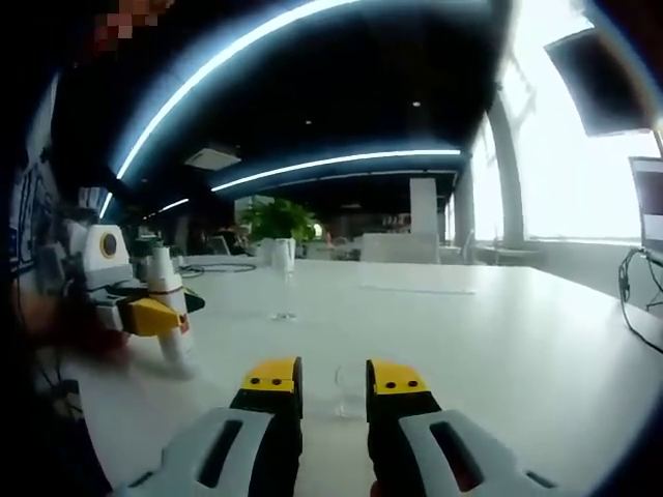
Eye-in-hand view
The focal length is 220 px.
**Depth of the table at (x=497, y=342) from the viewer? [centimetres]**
20

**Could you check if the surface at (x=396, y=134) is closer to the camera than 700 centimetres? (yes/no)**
Yes.

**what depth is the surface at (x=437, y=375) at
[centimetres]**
16

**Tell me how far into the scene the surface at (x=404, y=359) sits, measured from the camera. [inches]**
8

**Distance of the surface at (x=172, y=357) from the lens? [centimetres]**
13

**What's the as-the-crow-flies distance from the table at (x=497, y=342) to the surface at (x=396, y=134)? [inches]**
148

